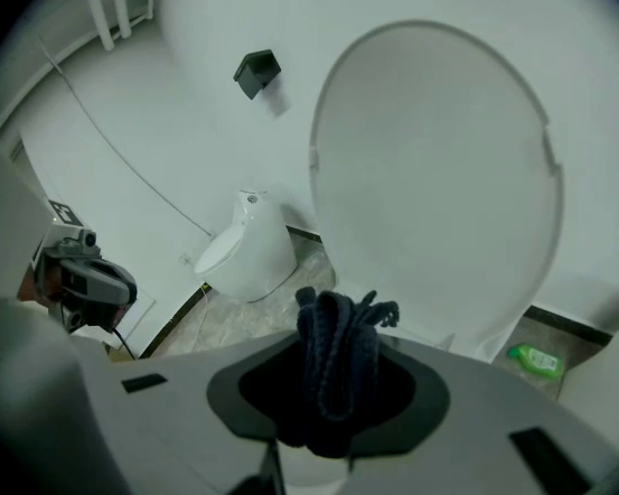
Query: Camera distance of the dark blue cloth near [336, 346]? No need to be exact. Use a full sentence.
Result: The dark blue cloth near [336, 346] appears at a camera distance of 7 centimetres.
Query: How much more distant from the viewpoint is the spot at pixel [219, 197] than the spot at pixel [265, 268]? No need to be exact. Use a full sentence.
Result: Behind the spot at pixel [265, 268], at a greater camera distance, sits the spot at pixel [219, 197], by 45 centimetres.
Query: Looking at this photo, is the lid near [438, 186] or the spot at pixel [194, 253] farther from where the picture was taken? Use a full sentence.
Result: Of the lid near [438, 186] and the spot at pixel [194, 253], the more distant from the viewpoint is the spot at pixel [194, 253].
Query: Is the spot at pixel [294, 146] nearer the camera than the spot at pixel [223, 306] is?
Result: yes
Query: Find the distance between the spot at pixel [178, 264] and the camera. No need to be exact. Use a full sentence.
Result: In camera coordinates, the spot at pixel [178, 264] has a depth of 142 centimetres.
